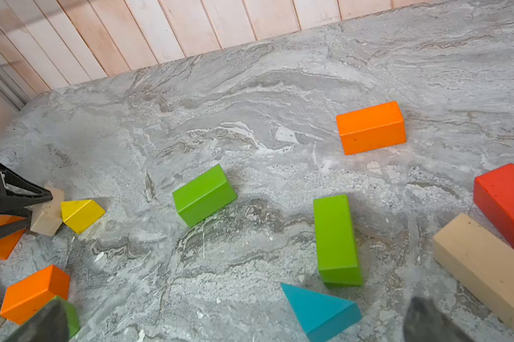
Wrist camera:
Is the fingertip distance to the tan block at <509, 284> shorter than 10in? Yes
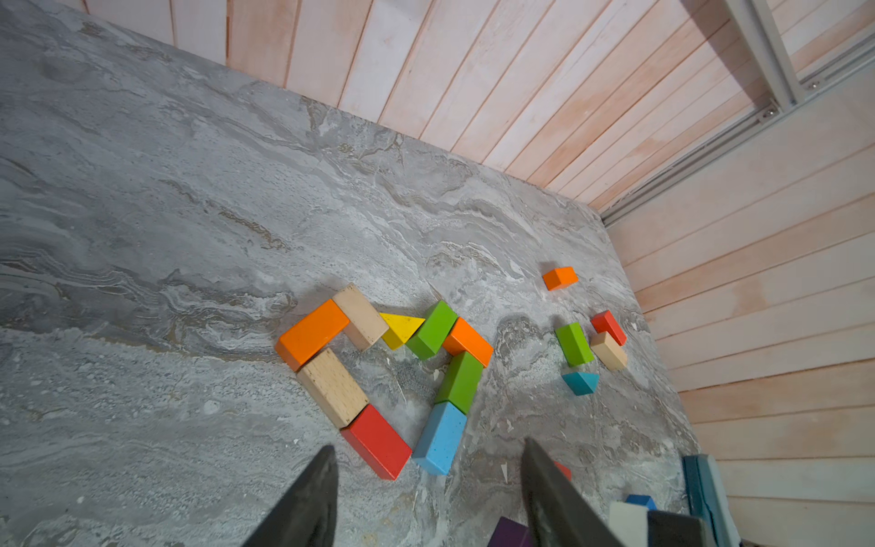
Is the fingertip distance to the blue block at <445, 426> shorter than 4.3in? No
